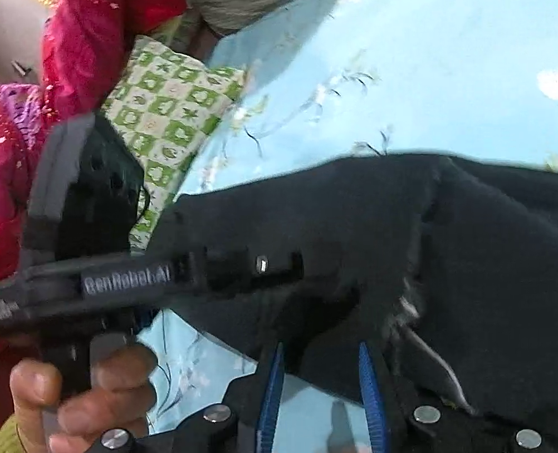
Does point [385, 126] appear closer to the camera than point [297, 159] in this picture?
Options: No | Yes
Yes
Does point [355, 39] appear deeper in the image than point [199, 387]?
Options: Yes | No
Yes
How far into the scene is point [453, 358], counting from the camera?
Options: 16.2 cm | 8.2 cm | 11.5 cm | 22.7 cm
11.5 cm
Let me know the depth of point [246, 111].
Options: 22.8 cm | 46.9 cm
46.9 cm
Between point [297, 159] and point [199, 387], what's the distance?
Options: 3.7 cm | 12.6 cm | 23.5 cm | 6.8 cm
23.5 cm
Need depth of point [520, 233] from the camera.
Options: 10.6 cm | 6.8 cm
10.6 cm
What is the true 3D distance from point [385, 126] to point [520, 233]?
Options: 17.3 cm | 25.3 cm
17.3 cm
